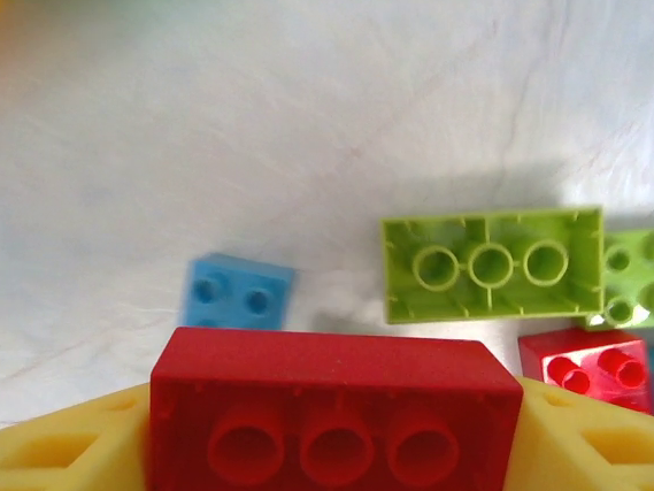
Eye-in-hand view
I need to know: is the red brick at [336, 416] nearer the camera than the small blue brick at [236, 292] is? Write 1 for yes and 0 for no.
1
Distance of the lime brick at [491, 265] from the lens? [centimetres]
Roughly 13.6 centimetres.
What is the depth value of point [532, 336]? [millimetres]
Roughly 153 millimetres from the viewpoint.
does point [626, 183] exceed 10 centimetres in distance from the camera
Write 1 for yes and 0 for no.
1
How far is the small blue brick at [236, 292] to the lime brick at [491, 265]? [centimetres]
Approximately 7.8 centimetres.
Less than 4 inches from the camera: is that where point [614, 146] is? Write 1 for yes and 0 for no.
0
